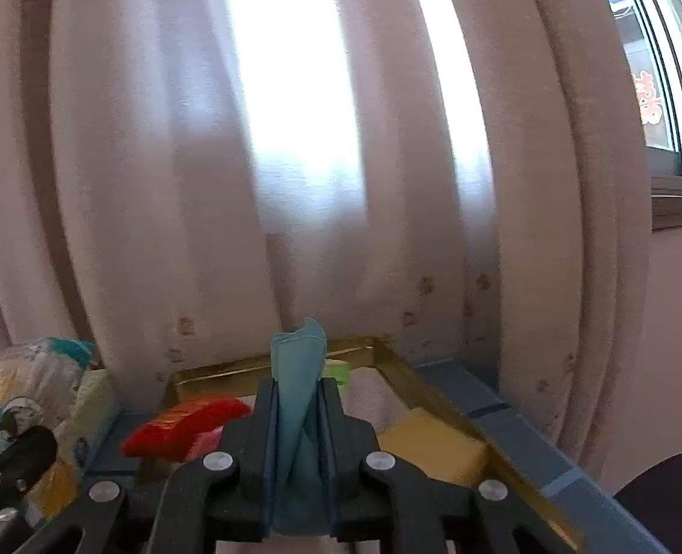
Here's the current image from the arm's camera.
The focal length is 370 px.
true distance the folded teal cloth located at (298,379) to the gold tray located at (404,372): 20 centimeters.
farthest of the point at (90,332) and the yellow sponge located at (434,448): The point at (90,332).
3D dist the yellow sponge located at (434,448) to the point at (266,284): 20 centimeters.
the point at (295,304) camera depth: 35 centimeters.
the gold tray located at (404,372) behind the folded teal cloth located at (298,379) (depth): 18 centimeters.
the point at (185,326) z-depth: 33 centimeters.
